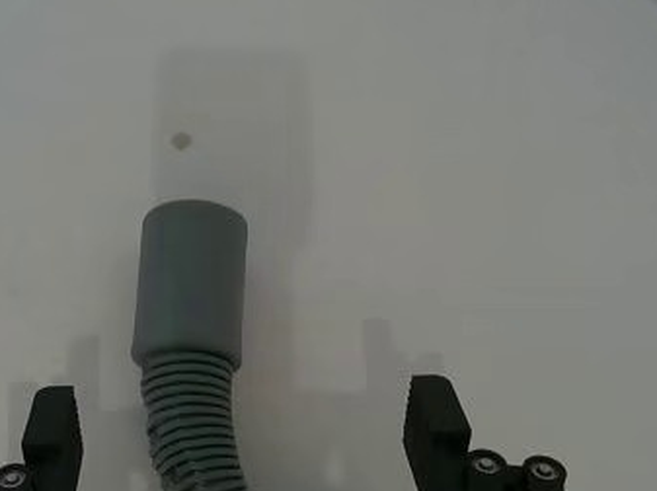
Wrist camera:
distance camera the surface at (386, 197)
Roughly 0.238 m from the viewpoint.

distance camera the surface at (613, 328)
Roughly 0.236 m from the viewpoint.

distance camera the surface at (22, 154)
Roughly 0.219 m from the viewpoint.

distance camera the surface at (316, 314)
Roughly 0.219 m from the viewpoint.

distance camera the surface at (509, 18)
Roughly 0.273 m from the viewpoint.

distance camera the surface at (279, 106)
Roughly 0.243 m from the viewpoint.

